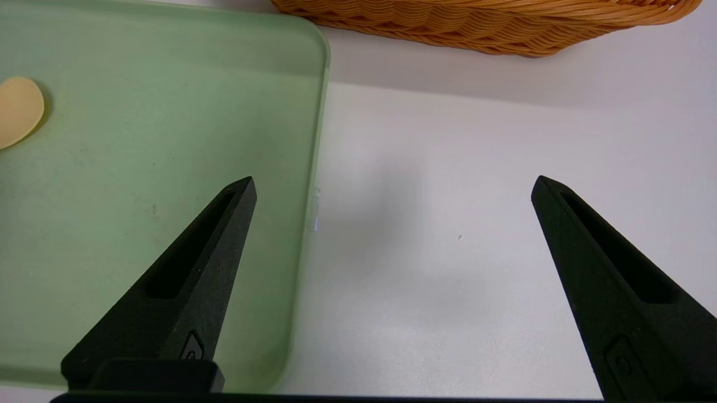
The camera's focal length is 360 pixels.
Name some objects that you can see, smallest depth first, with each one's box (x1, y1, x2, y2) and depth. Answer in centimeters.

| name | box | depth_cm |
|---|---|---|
| beige oval object | [0, 77, 44, 149] | 25.2 |
| green plastic tray | [0, 0, 329, 392] | 26.4 |

